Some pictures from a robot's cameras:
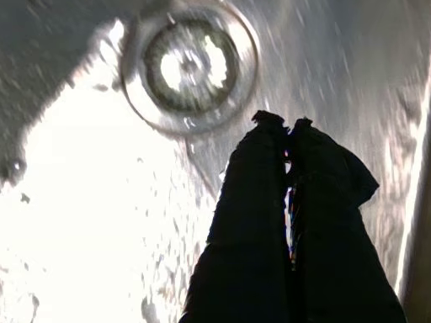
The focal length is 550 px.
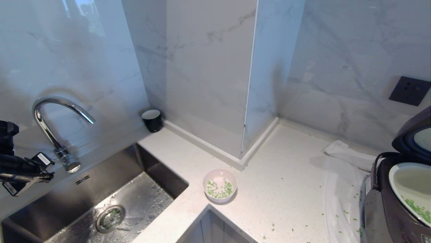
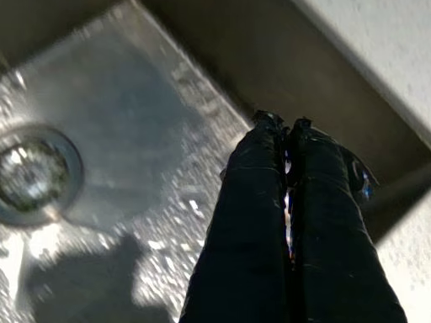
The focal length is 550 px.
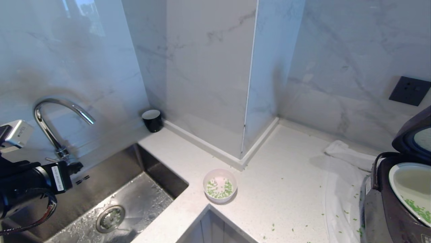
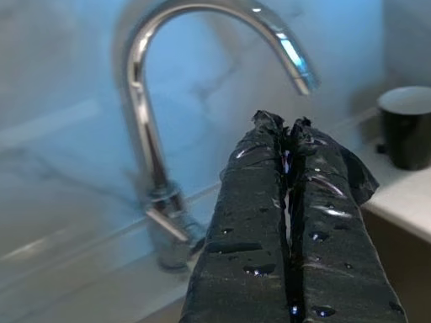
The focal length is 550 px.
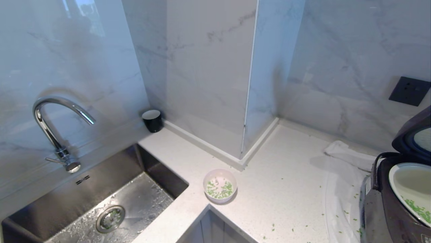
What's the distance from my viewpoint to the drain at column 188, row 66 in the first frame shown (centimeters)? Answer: about 47.7cm
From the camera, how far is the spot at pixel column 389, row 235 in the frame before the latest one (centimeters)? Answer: about 73.0cm
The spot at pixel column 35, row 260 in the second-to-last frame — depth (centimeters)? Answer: about 64.8cm
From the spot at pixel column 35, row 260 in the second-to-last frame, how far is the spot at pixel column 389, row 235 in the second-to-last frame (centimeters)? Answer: about 45.7cm
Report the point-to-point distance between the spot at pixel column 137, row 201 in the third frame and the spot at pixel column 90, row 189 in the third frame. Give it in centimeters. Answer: about 5.4cm
